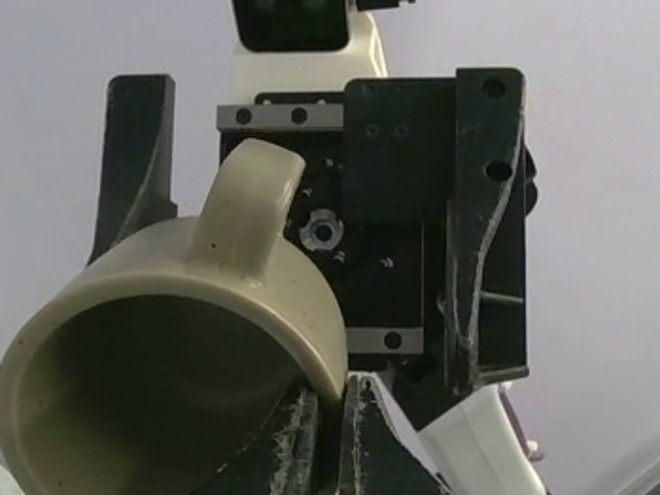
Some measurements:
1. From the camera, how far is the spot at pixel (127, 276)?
12.6 cm
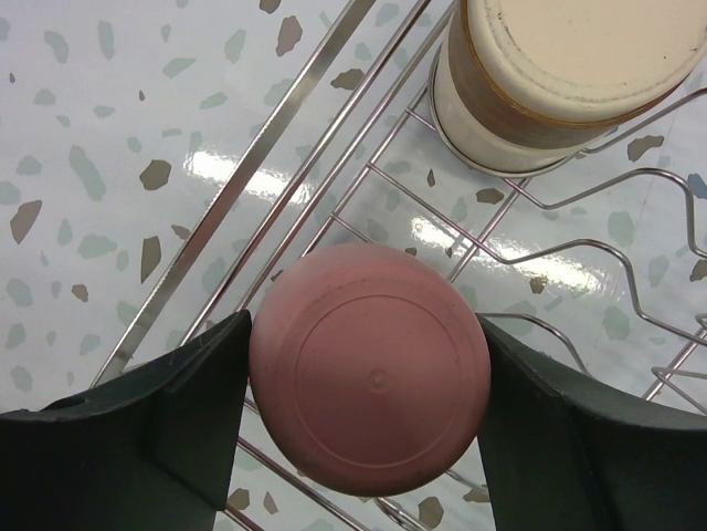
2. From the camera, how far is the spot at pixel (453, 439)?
10.2 cm
